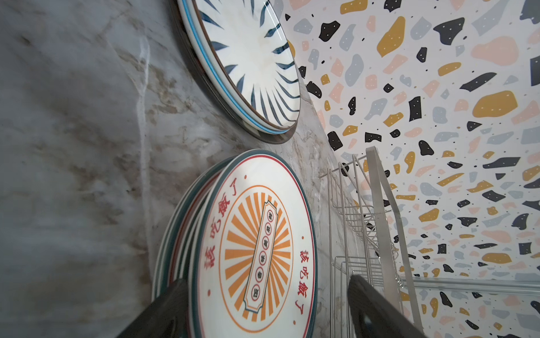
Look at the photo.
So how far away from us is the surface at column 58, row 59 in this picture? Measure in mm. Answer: 116 mm
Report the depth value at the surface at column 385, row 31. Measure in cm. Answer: 41.0 cm
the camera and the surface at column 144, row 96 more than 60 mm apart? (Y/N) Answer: Y
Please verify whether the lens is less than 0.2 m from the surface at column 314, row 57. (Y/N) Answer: N
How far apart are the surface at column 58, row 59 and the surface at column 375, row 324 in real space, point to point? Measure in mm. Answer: 205 mm
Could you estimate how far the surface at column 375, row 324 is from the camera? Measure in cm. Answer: 6.8 cm
